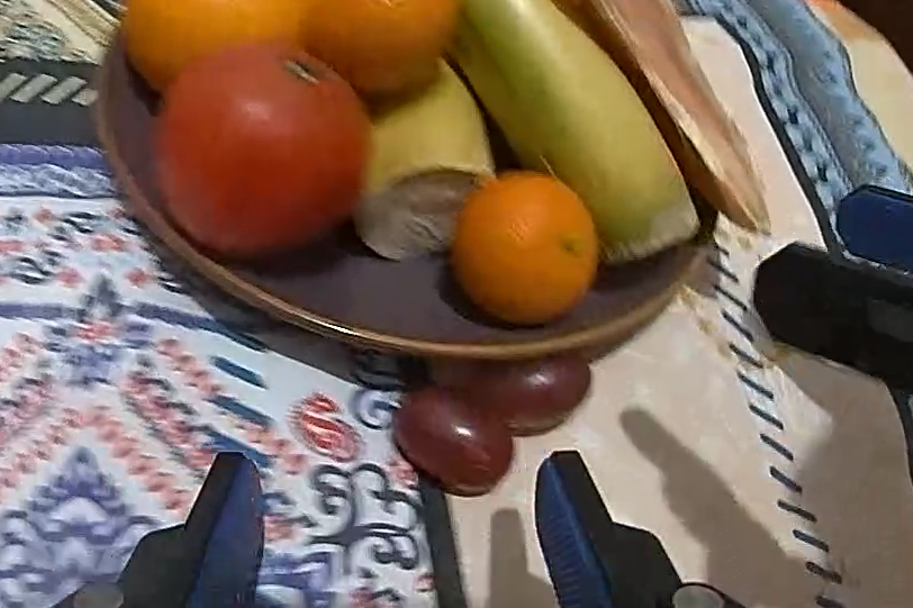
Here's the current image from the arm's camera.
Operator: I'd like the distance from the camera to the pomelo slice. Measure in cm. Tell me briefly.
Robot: Around 16.1 centimetres.
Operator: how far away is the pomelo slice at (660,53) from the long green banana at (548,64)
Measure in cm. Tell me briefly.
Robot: The distance is about 3.2 centimetres.
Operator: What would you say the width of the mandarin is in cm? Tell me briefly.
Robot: Around 3.4 centimetres, I'd say.
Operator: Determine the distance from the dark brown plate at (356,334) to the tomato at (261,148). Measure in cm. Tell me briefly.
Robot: I get 4.3 centimetres.
